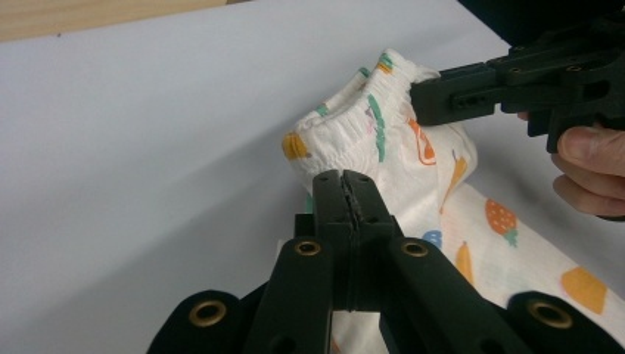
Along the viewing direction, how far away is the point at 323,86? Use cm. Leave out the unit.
22.1
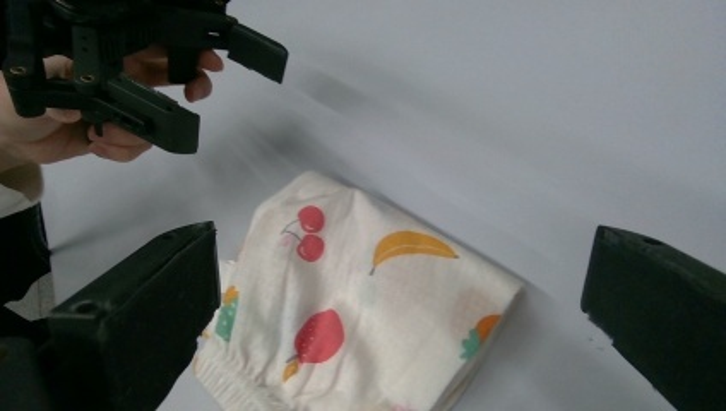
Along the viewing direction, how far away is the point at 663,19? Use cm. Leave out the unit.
22.8
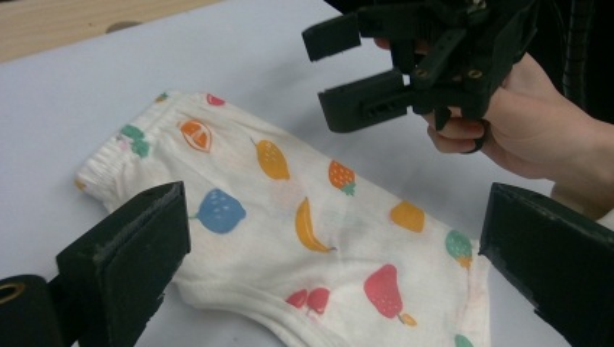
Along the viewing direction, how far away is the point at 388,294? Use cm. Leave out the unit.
21.1
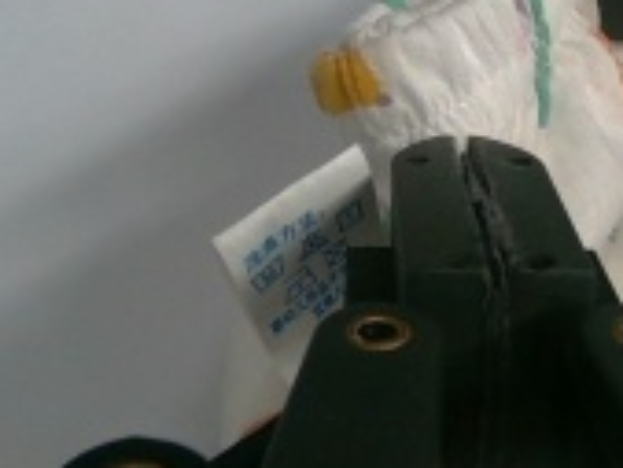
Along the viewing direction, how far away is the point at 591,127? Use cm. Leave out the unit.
14.8
